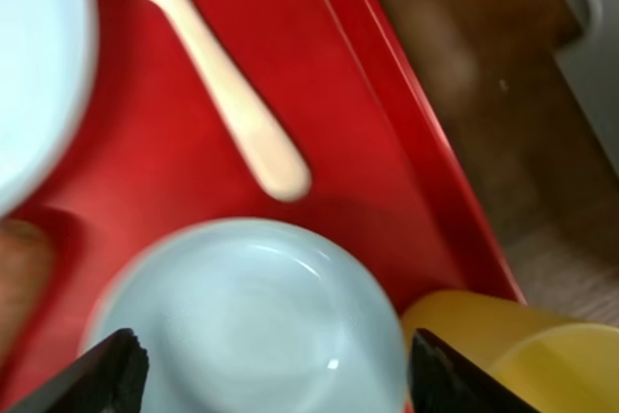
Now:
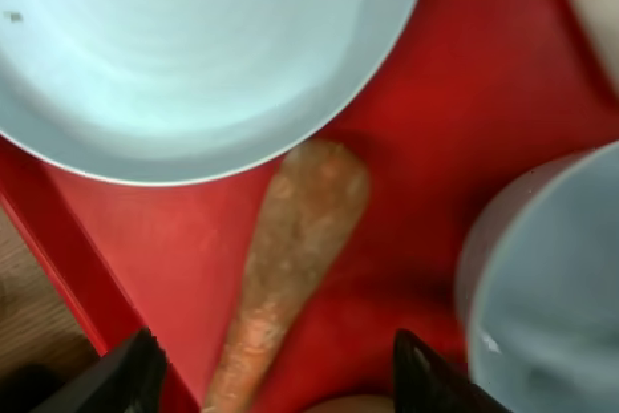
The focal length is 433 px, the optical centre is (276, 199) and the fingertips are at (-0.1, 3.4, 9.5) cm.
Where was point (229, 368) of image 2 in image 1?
out of view
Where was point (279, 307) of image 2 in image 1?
out of view
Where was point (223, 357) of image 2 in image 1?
out of view
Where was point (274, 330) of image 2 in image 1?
out of view
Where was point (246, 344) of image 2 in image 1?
out of view
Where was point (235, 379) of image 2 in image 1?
out of view
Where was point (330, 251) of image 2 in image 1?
[8, 312]
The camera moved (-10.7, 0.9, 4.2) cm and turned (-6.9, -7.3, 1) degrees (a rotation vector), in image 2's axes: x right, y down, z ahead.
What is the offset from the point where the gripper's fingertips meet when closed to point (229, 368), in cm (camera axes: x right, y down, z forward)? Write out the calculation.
In image 1: out of view, so can't triangulate
Estimated depth ≈ 16.7 cm
Right of the camera = (x - centre x) · depth / focal length = (229 - 276) · 16.7 / 433 = -1.8 cm
Down from the camera = (y - centre y) · depth / focal length = (368 - 199) · 16.7 / 433 = 6.5 cm
Offset = (right, down, depth) - fingertips = (-1.8, 6.5, 16.7) - (-0.1, 3.4, 9.5) = (-1.7, 3.1, 7.2) cm
Is that point where the fingertips would close? no
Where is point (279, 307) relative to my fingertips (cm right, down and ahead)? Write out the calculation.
In image 1: out of view, so can't triangulate
Estimated depth ≈ 15.6 cm
Right of the camera = (x - centre x) · depth / focal length = (279 - 276) · 15.6 / 433 = 0.1 cm
Down from the camera = (y - centre y) · depth / focal length = (307 - 199) · 15.6 / 433 = 3.9 cm
Offset = (right, down, depth) - fingertips = (0.1, 3.9, 15.6) - (-0.1, 3.4, 9.5) = (0.2, 0.5, 6.1) cm
Is that point where the fingertips would close? no
